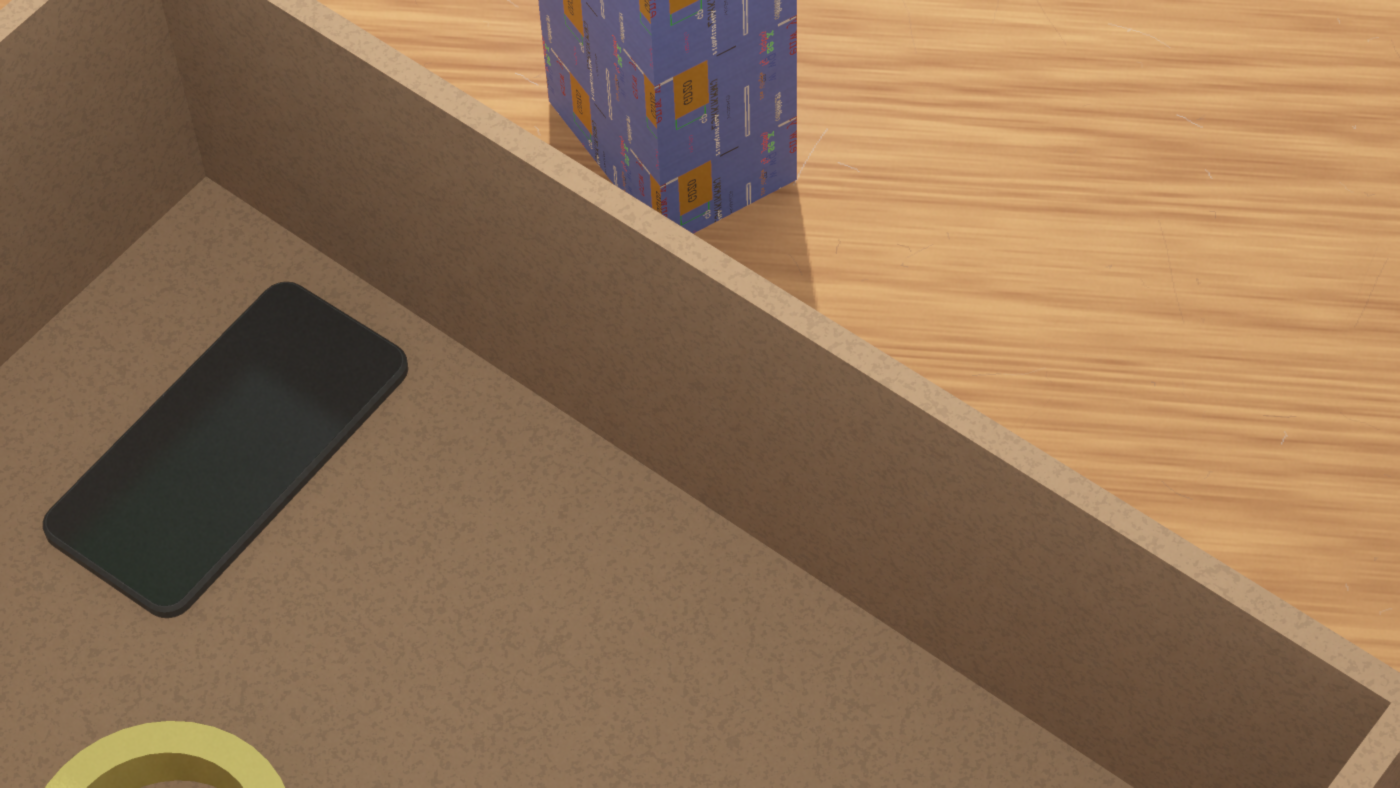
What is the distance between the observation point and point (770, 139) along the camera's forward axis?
1341 mm

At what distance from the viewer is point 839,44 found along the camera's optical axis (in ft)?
4.659

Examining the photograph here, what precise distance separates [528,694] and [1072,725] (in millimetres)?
214

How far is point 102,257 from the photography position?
1.350 m

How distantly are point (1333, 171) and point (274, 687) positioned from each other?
51.4 centimetres

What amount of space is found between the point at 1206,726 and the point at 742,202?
35.1 cm

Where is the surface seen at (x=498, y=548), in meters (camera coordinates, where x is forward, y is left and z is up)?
(1.274, 0.082, -0.063)

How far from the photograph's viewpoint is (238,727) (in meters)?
1.231

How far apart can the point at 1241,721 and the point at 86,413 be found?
0.507 m

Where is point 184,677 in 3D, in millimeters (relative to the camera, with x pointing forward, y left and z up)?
(1244, 206, -113)

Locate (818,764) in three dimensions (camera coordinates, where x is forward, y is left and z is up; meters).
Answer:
(1.216, -0.046, -0.144)

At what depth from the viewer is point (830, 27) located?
1426mm

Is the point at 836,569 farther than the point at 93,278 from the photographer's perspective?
No

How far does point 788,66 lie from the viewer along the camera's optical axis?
1.308 m

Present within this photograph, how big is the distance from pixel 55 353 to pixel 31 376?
1.5cm

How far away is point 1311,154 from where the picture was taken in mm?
1379

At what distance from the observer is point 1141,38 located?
1.418 m

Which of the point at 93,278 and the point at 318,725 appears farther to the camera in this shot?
the point at 93,278

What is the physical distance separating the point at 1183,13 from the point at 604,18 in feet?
0.979

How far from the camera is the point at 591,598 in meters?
1.260
